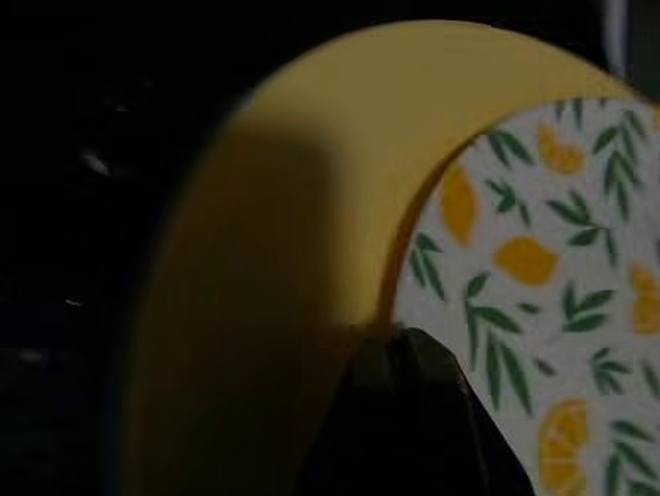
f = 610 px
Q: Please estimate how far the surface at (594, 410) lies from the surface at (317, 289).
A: 0.068m
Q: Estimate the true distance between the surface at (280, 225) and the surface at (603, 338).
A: 0.081m
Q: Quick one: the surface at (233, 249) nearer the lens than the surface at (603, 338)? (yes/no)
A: yes
